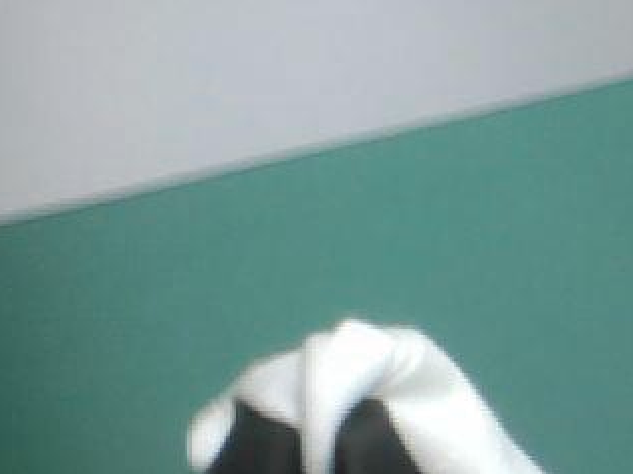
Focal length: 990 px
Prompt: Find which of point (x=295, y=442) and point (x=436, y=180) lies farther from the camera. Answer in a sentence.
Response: That's point (x=436, y=180).

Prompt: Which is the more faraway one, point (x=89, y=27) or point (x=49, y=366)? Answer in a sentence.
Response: That's point (x=89, y=27).

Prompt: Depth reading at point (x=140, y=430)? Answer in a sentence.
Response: The camera is 19.6 in from point (x=140, y=430).

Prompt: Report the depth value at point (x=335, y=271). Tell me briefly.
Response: 22.2 in from the camera.

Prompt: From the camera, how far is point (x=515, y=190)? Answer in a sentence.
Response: The camera is 24.1 in from point (x=515, y=190).

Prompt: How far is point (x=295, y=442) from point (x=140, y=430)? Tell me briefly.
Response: Around 16.1 in, point to point.

